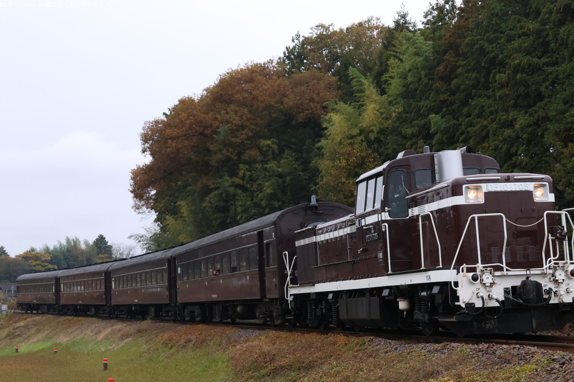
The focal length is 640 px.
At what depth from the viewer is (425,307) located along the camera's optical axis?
481 inches

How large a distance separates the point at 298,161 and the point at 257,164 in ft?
9.43

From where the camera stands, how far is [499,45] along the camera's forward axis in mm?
23811

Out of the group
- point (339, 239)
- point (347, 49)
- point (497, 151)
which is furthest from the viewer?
point (347, 49)

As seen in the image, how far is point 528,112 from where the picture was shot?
2084 cm

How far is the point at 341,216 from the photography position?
1610cm

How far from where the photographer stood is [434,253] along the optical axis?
11727mm

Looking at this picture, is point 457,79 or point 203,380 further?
point 457,79

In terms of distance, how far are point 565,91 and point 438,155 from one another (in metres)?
8.57

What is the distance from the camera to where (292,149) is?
146 ft

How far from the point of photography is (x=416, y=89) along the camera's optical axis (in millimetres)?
30014

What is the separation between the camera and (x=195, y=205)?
45.3 meters

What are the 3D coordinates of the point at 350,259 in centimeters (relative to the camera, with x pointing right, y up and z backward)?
(146, -158, -1468)

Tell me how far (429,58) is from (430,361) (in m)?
20.8

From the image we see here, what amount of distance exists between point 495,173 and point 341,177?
62.4ft

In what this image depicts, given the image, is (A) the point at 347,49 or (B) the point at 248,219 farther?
(A) the point at 347,49

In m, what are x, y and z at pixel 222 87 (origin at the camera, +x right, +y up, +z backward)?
(-4.43, 7.06, -43.73)

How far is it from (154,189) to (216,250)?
24.2 m

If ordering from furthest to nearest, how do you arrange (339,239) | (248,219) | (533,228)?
(248,219), (339,239), (533,228)

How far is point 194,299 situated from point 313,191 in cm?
1445

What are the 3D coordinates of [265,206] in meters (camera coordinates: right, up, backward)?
(-1.35, -1.00, -40.56)

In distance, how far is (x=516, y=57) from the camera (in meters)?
21.4

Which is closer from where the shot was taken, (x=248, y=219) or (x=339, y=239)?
(x=339, y=239)
